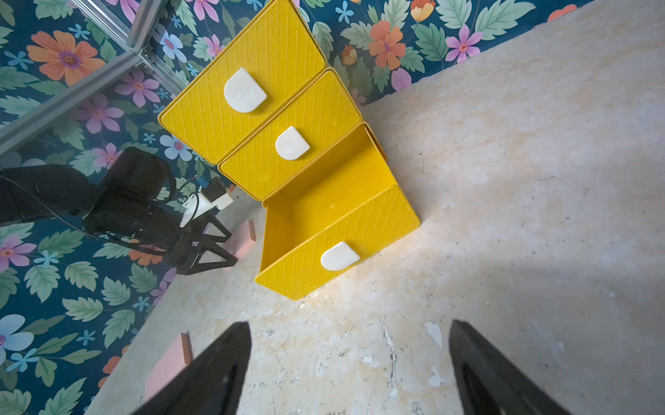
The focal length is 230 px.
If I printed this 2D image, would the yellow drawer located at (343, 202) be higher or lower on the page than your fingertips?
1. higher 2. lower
1.

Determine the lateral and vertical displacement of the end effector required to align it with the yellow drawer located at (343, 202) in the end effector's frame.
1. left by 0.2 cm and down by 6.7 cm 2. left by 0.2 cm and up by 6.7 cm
1.

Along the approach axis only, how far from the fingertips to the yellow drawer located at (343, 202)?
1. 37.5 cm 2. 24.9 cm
2.

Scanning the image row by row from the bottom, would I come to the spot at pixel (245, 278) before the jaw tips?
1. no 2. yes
1.

